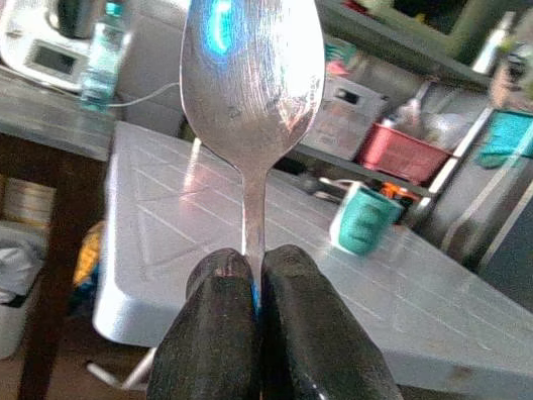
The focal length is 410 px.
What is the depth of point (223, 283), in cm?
7.7
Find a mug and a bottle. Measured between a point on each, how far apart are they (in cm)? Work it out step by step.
Mug: pixel (366, 212), depth: about 60.1 cm
Bottle: pixel (100, 76), depth: about 89.4 cm
Difference across the image: about 56.9 cm
Depth difference = 89.4 - 60.1 = 29.3 cm
Straight-line distance = sqrt(difference across the image^2 + depth difference^2) = sqrt(56.9^2 + 29.3^2) = 64.0 cm
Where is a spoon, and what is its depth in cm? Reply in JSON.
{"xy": [252, 61], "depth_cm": 11.4}
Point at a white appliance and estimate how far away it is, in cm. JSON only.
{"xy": [32, 47], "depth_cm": 94.8}
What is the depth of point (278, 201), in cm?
77.0
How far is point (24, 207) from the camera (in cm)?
118.0
